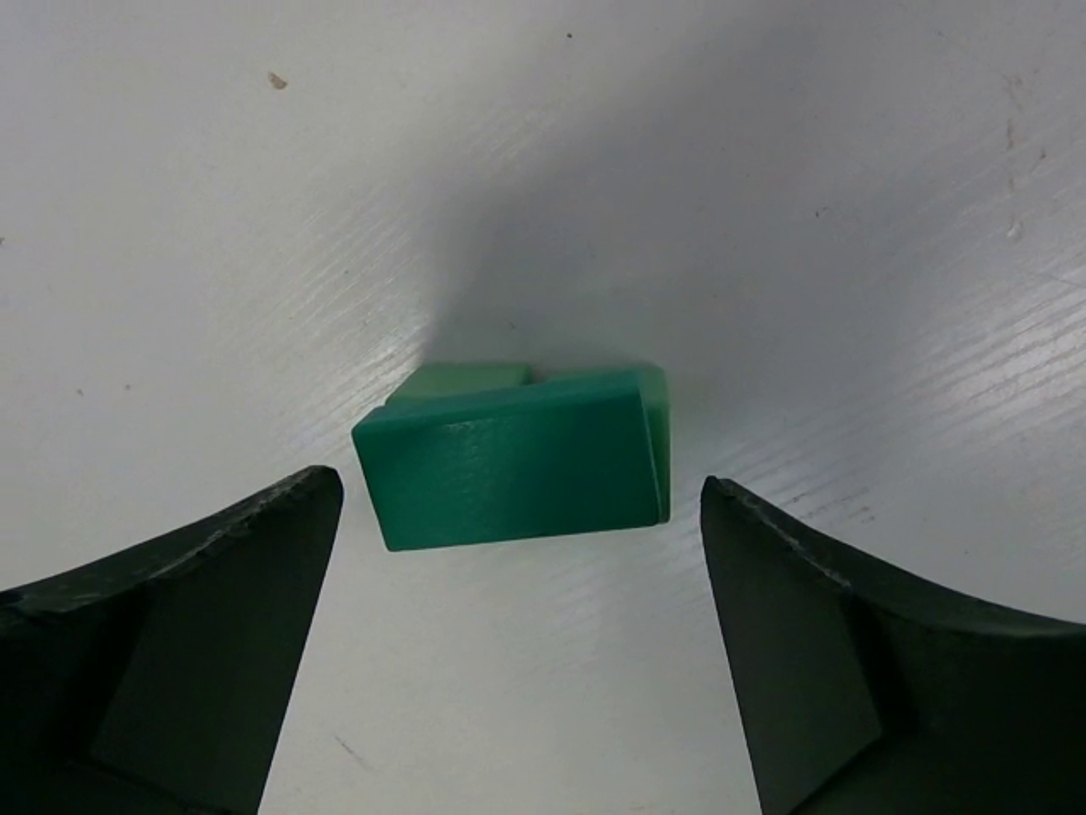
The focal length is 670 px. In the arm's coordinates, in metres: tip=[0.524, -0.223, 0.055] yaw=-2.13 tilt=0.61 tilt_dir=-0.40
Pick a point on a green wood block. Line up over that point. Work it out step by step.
Green wood block: pixel (540, 459)
Spot straight below the gripper: (515, 488)
Gap right in the picture ≈ 0.006 m
Gap up in the picture ≈ 0.011 m
Picture right, in the arm's axes = (cos(yaw), sin(yaw)) = (cos(-2.13), sin(-2.13)) = (-0.531, -0.848)
Picture up, in the arm's axes = (-sin(yaw), cos(yaw)) = (0.848, -0.531)
Move = gap right × picture right + gap up × picture up = 0.006 × (-0.531, -0.848) + 0.011 × (0.848, -0.531) = (0.006, -0.011) m
New position = tip + move = (0.524, -0.223) + (0.006, -0.011) = (0.530, -0.234) m
Length of the move = √(0.006² + (-0.011)²) = 0.013 m
Lined up before moving (within 0.02 m)? 0.013 < 0.02, so yes
